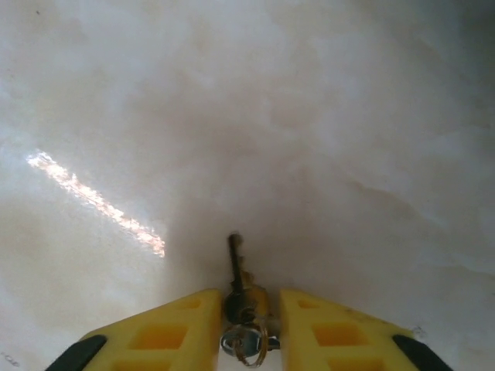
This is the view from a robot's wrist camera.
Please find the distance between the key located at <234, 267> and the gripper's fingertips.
0.013 meters
